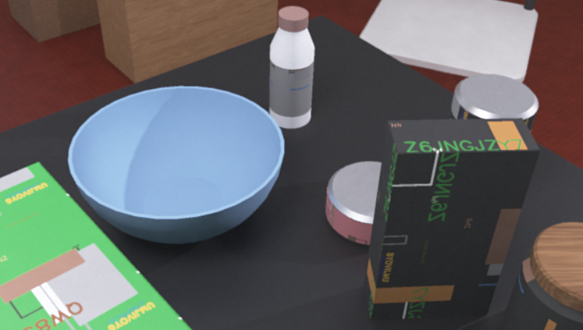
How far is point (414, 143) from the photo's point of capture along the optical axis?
471 mm

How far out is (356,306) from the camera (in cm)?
58.4

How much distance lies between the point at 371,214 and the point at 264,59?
329mm

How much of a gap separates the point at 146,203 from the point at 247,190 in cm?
9.5

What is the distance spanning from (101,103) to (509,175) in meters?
0.484

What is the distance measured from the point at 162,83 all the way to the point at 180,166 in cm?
16.5

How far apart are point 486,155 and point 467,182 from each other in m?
0.025

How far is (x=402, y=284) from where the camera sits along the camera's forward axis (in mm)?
547

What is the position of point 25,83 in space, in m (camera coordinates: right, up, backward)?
(-0.935, 0.285, -2.495)

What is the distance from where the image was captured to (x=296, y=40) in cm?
70.9

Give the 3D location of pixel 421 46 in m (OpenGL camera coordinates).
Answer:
(0.341, 0.312, -1.865)

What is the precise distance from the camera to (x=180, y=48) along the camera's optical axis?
2.553 metres

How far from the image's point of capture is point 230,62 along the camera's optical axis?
872mm

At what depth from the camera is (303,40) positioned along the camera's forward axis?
2.339 ft

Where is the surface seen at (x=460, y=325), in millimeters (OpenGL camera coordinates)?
(137, -130, -572)

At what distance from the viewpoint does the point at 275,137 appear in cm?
65.1

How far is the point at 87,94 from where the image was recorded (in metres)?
2.455

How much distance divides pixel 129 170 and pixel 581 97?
2218mm
